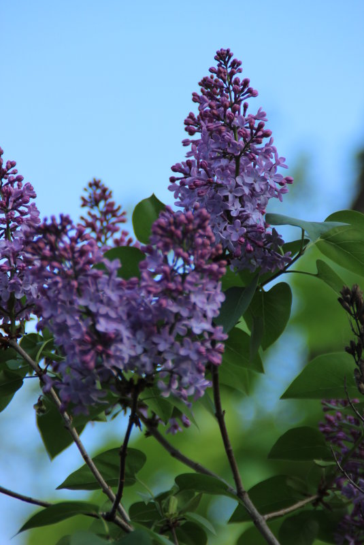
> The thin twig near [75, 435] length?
Physically, the thin twig near [75, 435] is about 14.8cm in length.
